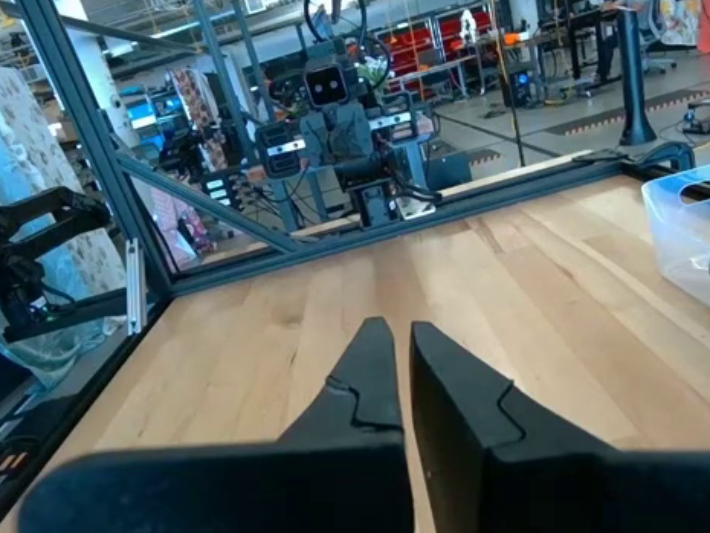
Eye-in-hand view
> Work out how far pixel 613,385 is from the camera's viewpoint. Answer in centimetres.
34.5 cm
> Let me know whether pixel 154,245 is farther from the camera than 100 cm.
nope
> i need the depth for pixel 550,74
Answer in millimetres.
4774 mm
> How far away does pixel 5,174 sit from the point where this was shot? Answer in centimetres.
296.3 cm
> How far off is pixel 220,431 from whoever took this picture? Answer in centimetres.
42.1 cm
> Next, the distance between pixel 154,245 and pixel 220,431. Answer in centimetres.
43.9 cm
